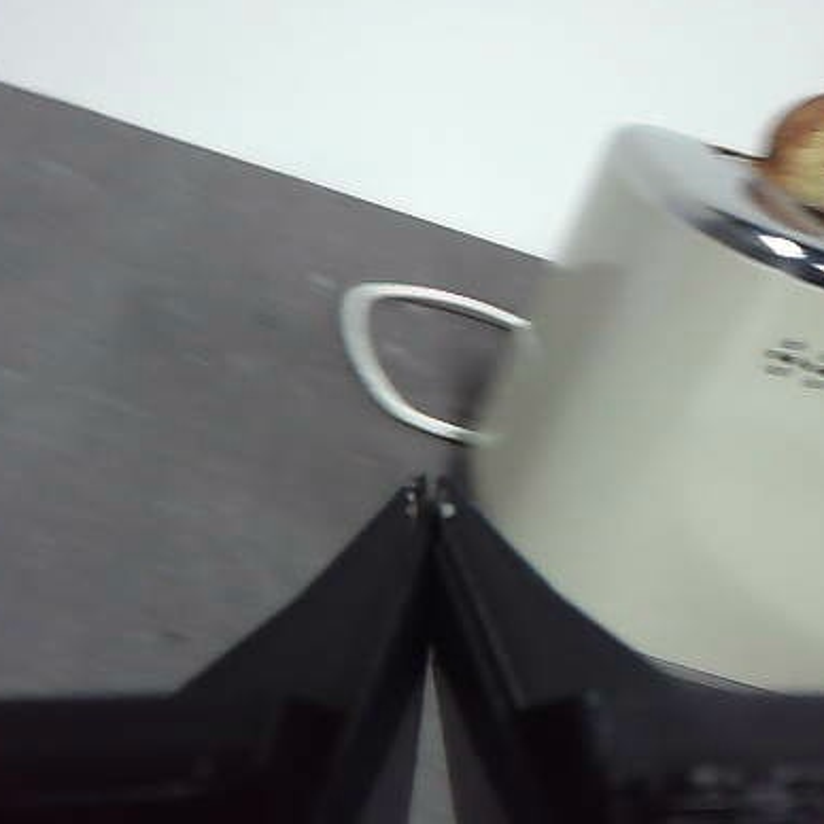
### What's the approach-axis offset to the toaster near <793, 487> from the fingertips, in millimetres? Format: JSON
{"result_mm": 175}

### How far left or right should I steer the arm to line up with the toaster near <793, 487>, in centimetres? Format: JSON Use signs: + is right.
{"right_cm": 12.0}

